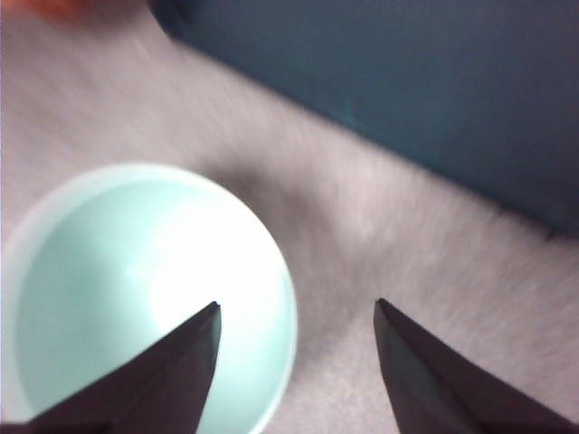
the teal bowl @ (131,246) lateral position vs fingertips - 0.083 metres to the left
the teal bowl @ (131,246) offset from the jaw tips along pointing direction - 0.080 metres
